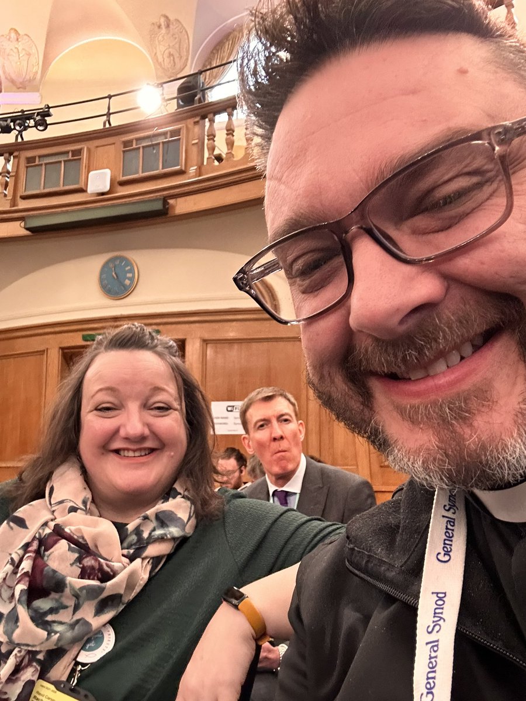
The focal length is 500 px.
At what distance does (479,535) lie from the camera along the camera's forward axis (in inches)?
24.4

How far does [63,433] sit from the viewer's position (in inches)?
62.1

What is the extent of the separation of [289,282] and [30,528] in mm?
1107

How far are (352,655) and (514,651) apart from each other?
0.75ft

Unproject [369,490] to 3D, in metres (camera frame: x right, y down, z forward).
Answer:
(0.57, 0.74, 2.64)

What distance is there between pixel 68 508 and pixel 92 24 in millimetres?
10005

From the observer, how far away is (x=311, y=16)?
2.57 ft

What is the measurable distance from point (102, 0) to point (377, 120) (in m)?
10.2

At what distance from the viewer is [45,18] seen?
8.53 meters

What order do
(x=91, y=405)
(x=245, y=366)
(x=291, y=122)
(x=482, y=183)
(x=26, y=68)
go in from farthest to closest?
(x=26, y=68)
(x=245, y=366)
(x=91, y=405)
(x=291, y=122)
(x=482, y=183)

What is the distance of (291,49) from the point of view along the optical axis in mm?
804

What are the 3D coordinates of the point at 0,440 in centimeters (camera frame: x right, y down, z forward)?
(-315, 108, 597)

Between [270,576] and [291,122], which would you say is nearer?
[291,122]

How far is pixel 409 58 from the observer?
657 millimetres

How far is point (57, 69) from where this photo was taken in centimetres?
912

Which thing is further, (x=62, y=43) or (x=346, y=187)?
(x=62, y=43)

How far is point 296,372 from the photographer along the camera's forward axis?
5246mm

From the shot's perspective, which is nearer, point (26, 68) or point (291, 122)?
point (291, 122)

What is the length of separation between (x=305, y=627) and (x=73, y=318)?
18.6 ft

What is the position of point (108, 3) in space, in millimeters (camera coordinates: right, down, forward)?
(-2682, -6040, 8656)

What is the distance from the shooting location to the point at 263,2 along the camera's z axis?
892 millimetres

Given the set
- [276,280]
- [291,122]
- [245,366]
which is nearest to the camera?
[291,122]

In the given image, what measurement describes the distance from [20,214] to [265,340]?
326cm
